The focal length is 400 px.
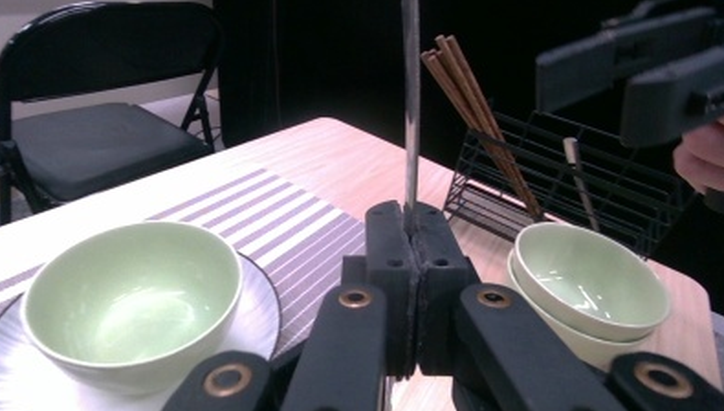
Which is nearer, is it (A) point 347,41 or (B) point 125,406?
(B) point 125,406

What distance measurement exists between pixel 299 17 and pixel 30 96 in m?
0.934

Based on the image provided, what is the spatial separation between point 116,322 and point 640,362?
1.052 ft

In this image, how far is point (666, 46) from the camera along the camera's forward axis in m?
0.180

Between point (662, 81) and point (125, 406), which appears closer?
point (662, 81)

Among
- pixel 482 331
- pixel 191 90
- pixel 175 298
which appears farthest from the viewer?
pixel 191 90

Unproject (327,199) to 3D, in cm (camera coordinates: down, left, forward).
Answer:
(-0.8, 4.3, 49.5)

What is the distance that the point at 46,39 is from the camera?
2.036ft

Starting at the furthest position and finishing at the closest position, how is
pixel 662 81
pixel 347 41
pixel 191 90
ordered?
pixel 191 90 > pixel 347 41 > pixel 662 81

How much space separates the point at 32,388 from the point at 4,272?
13.1 cm

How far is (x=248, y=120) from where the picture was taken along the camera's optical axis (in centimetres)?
161.2

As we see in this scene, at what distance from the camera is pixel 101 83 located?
76.8 cm

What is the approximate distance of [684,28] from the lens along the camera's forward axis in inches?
6.95

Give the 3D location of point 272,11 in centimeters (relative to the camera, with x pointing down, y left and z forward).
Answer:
(-68.2, 31.7, 140.3)

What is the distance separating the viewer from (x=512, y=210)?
0.536 metres

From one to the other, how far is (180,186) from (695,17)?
1.523 feet

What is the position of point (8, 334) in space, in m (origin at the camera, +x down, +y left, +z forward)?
(0.084, 0.230, 0.257)

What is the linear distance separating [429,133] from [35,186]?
1.019 meters

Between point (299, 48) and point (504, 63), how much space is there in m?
0.749

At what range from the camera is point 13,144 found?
0.716 metres

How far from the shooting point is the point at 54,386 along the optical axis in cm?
25.2

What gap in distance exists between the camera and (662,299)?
0.313 metres

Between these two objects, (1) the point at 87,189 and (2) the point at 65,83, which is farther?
(1) the point at 87,189
